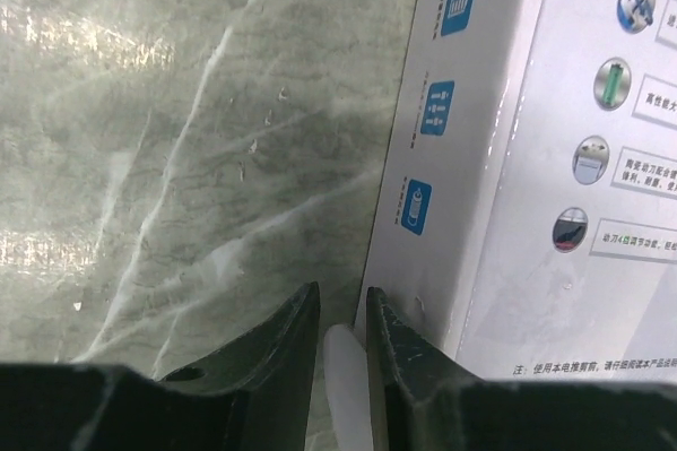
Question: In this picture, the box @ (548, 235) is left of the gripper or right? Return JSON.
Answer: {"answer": "right"}

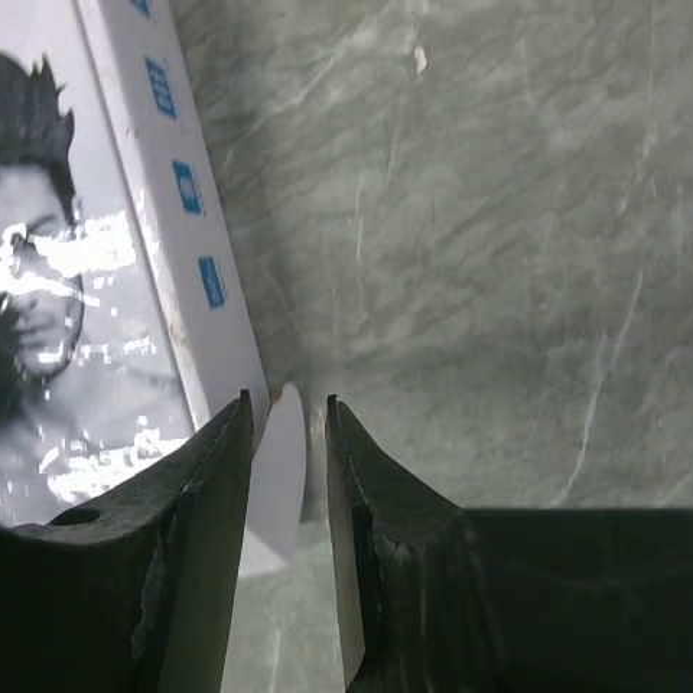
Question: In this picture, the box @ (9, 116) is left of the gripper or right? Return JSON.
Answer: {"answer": "left"}

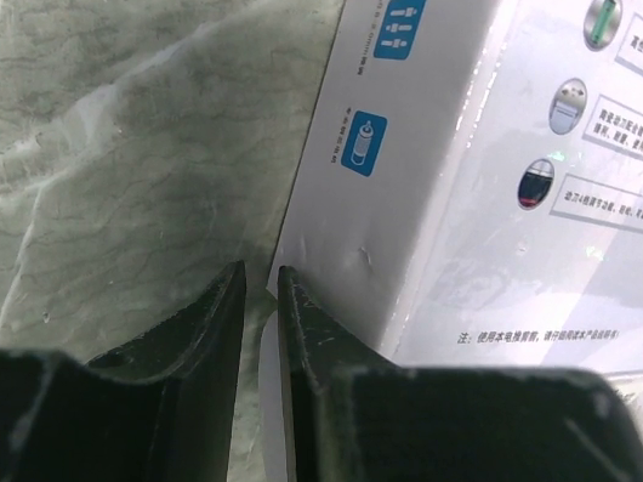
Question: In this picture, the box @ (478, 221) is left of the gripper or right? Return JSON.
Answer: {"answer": "right"}

